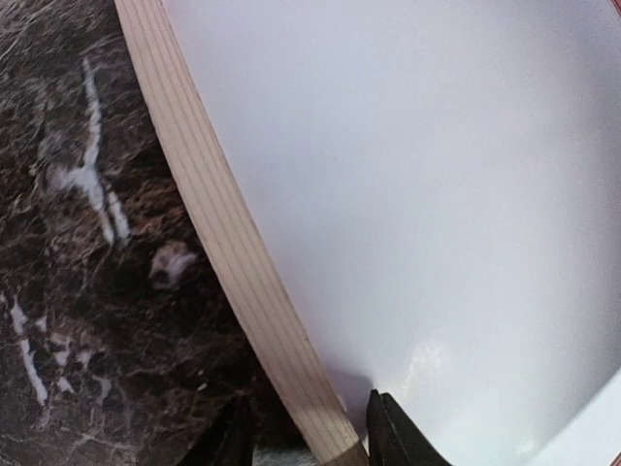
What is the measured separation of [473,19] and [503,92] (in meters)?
0.037

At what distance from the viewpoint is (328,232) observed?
10.1 centimetres

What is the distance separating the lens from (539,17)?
0.402 feet

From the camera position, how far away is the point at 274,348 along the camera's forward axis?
85mm

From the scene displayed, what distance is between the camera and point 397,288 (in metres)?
0.102

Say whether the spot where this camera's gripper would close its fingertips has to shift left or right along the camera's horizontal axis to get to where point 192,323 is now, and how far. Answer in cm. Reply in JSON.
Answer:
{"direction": "left", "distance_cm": 3.6}

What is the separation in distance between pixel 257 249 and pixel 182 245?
0.026m

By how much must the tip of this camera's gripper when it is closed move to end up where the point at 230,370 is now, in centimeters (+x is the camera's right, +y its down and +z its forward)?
(-2.5, -1.1, 0.6)

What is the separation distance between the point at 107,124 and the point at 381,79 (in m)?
0.095

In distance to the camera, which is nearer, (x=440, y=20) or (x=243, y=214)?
(x=243, y=214)

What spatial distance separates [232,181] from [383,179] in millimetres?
48

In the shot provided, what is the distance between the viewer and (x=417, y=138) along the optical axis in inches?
4.17

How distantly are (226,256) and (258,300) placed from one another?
1.4 cm

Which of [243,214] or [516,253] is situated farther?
[516,253]

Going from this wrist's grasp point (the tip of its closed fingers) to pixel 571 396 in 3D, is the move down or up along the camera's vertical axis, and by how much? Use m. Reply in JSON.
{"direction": "down", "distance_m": 0.024}

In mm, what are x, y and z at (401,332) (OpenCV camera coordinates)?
(32, 32, 101)

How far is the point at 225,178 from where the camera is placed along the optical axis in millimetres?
88

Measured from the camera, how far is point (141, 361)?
94 millimetres

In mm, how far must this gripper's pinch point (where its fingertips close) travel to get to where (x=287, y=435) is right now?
18

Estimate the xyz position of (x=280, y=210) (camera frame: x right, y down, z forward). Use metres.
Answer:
(-0.006, -0.007, 0.099)

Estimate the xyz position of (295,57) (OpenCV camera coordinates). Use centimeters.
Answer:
(-0.2, -6.0, 10.2)

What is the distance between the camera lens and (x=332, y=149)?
0.102m

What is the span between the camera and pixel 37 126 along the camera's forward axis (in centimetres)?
8.9

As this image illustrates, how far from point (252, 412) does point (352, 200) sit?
7.6cm
